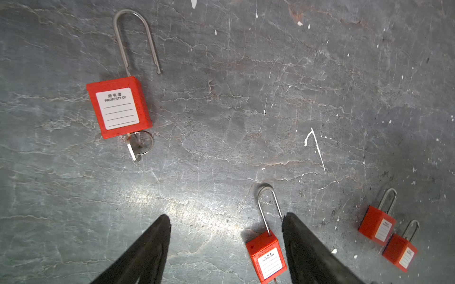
### Robot, how far forward along the approach axis is the shackle at (267, 187) from your fingertips?
A. 16 cm
B. 26 cm
C. 6 cm
D. 10 cm
D

### 20 cm forward along the gripper axis — would that still leave it short of the red plastic padlock at (400, 251)?
A. Yes
B. No
B

### Which direction, left or right, aligns the end effector with the shackle at (267, 187)?
A. right
B. left
A

### How should I move — left/right, up/down — so the gripper aims at the red plastic padlock at (400, 251)?
A. 30 cm left, 20 cm up
B. 30 cm right, 20 cm up
C. 30 cm left, 20 cm down
D. 30 cm right, 20 cm down
D

